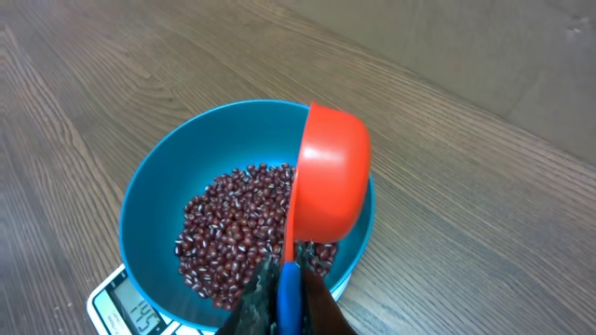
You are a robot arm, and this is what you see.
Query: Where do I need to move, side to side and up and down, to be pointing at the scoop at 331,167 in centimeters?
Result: right by 1.3 centimeters, up by 2.4 centimeters
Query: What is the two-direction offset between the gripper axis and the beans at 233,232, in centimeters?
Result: left by 4.8 centimeters, down by 7.0 centimeters
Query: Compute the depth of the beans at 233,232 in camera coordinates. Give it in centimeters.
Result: 22.9 centimeters
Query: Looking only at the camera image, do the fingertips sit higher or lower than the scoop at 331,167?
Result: lower
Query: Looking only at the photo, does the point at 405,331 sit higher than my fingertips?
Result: no
